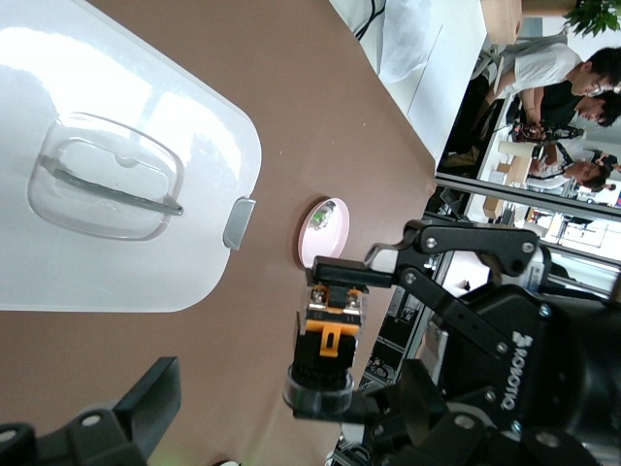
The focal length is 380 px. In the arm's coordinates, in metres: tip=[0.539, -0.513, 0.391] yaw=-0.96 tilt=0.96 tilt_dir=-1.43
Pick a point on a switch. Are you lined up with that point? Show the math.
Switch: pixel (329, 335)
Going straight down, the gripper lands at: (65, 237)
Gap right in the image: about 0.027 m
Gap up in the image: about 0.008 m, after correcting for the viewing angle (in raw pixels, the point is below the landing spot)
Image right, in the arm's axes = (cos(yaw), sin(yaw)) = (cos(-0.96), sin(-0.96)) = (0.574, -0.819)
Image up, in the arm's axes = (-sin(yaw), cos(yaw)) = (0.819, 0.574)
Move = gap right * image right + gap up * image up = 0.027 * (0.574, -0.819) + 0.008 * (0.819, 0.574) = (0.022, -0.018) m
Target = tip + move = (0.539, -0.513) + (0.022, -0.018) = (0.561, -0.531) m
Length of the move = sqrt(0.022^2 + (-0.018)^2) = 0.028 m
Lined up (within 0.02 m)? 0.028 >= 0.02, so no
